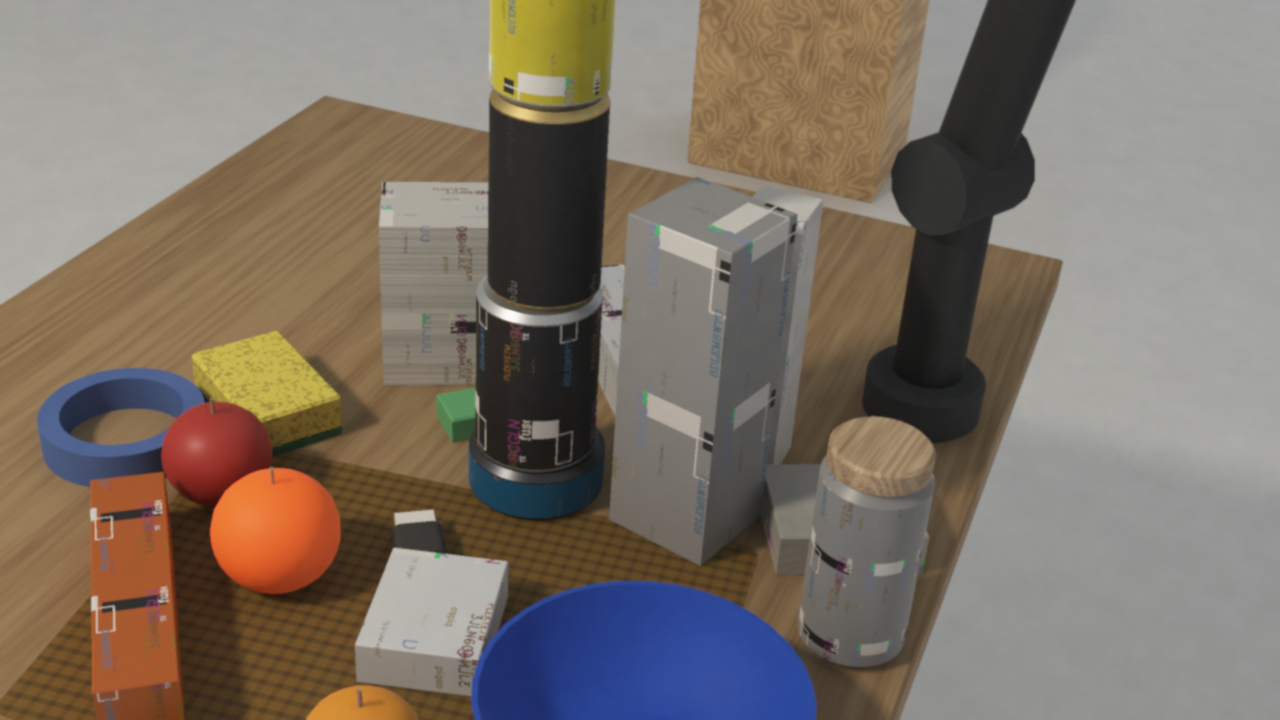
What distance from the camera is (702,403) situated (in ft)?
2.942

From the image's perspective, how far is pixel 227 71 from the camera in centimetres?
312.3

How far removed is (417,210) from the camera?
1055mm

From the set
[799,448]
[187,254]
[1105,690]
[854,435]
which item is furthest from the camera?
[1105,690]

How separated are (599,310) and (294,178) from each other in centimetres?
52.8

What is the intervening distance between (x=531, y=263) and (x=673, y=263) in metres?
0.081

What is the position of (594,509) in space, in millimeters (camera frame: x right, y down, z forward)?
(-28, 93, 994)

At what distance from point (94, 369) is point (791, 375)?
0.478 metres

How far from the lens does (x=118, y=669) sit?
2.611 ft

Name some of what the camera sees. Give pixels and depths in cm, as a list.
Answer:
- sponge (271, 389): 103.0 cm
- can (546, 203): 86.9 cm

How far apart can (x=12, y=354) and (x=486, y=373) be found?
0.383 m

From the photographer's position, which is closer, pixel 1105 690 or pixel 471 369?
pixel 471 369

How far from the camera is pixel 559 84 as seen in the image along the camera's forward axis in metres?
0.835

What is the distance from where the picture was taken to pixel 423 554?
0.903 metres

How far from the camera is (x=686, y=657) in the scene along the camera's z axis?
85.2 cm

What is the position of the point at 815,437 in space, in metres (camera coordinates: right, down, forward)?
(0.118, 0.052, 1.076)

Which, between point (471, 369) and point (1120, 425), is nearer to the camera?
point (471, 369)

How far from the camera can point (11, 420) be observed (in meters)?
1.038
